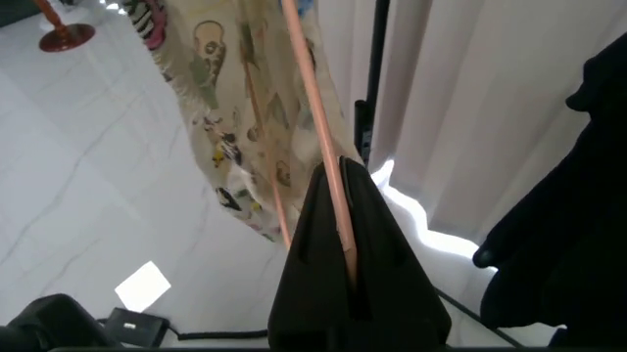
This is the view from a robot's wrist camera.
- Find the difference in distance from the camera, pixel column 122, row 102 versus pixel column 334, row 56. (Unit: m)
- Approx. 0.58 metres
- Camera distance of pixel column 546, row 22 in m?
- Approx. 0.68 metres
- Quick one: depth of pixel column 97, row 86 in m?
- Approx. 1.91 metres
